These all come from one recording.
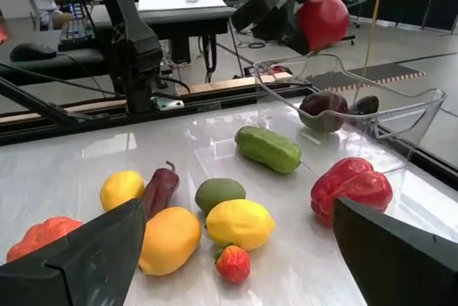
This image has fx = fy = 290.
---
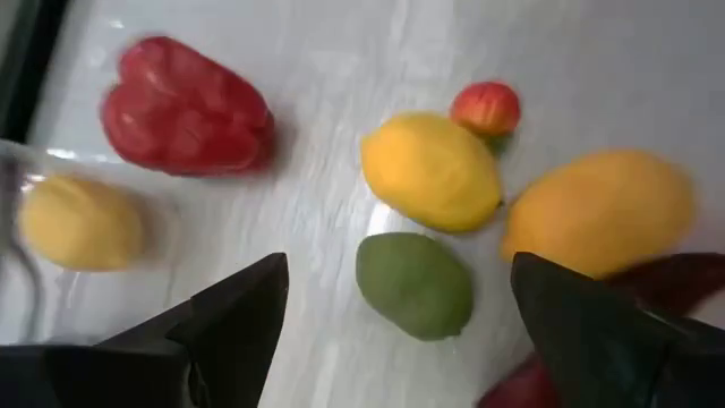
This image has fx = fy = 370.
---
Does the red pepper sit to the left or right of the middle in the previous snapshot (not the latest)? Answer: right
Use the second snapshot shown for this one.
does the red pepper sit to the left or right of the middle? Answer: left
